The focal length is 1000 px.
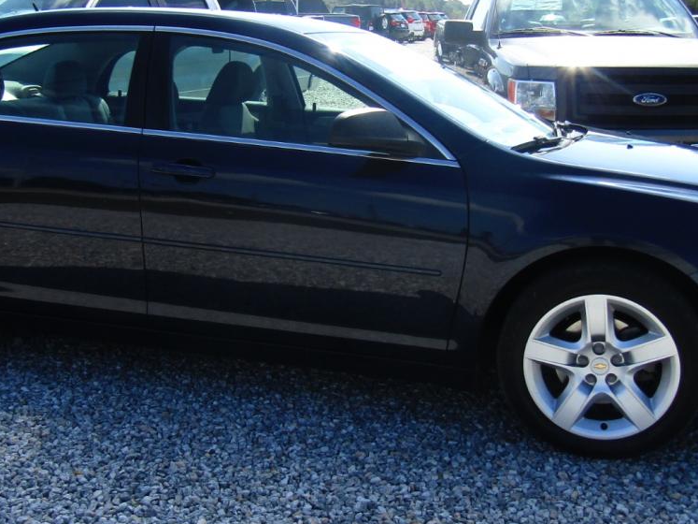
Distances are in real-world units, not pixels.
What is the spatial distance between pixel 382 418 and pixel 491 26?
16.5ft

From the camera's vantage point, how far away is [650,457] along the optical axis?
3.83 meters

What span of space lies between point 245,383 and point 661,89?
156 inches

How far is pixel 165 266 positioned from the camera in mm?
4117

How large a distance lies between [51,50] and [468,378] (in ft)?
7.62

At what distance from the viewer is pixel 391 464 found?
373 centimetres

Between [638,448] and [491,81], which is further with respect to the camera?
[491,81]

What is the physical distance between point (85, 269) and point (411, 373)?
1.46m

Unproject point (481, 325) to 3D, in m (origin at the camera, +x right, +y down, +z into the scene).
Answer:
(0.50, 0.24, 3.81)

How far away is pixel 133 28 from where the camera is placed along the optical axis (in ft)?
14.1

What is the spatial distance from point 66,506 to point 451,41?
596 cm

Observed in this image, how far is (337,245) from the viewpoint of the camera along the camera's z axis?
3.88m

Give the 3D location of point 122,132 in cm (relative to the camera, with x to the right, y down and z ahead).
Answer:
(-95, -55, 418)

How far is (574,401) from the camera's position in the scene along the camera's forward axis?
3.73 meters

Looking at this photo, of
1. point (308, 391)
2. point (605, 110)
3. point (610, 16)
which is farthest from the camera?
point (610, 16)

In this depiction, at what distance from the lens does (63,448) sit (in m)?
3.80

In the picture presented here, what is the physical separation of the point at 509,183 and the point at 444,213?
0.27 m

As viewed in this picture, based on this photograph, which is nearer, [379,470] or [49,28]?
[379,470]

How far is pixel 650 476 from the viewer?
3675mm

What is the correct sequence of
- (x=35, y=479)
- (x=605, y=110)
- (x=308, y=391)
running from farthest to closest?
1. (x=605, y=110)
2. (x=308, y=391)
3. (x=35, y=479)

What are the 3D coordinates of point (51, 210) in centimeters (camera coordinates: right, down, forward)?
(-127, -22, 424)

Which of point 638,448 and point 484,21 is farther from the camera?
point 484,21

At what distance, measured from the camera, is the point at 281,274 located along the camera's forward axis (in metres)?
3.96
